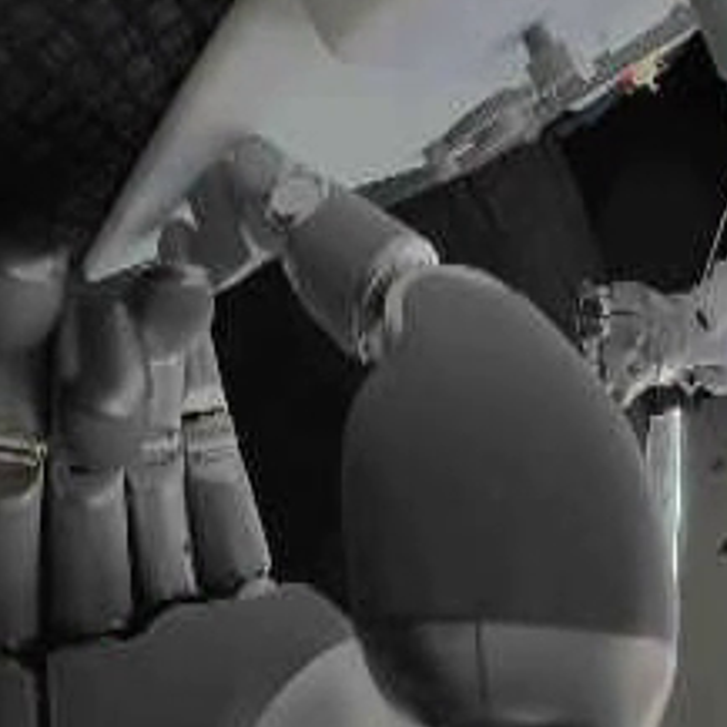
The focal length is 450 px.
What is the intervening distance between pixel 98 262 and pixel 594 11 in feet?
0.58

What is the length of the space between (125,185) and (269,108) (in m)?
0.04

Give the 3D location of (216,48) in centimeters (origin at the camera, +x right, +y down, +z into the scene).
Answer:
(-2.6, -4.8, 7.4)

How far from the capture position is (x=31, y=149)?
0.214 ft

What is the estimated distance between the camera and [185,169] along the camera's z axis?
10.5 centimetres

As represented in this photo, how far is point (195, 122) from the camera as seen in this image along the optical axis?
88 millimetres

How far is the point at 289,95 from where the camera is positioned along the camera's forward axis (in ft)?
0.34

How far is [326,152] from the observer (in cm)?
16.3

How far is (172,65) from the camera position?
74mm

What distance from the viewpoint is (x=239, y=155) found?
10.5 centimetres

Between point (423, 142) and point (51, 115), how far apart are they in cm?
22.6

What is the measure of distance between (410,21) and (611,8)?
11.9 cm

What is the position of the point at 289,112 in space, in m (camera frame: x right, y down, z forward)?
(-0.018, -0.053, 0.111)

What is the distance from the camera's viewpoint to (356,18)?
0.06 metres

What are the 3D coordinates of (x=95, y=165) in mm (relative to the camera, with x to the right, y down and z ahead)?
(-59, -36, 86)

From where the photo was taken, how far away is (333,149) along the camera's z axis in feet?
0.54
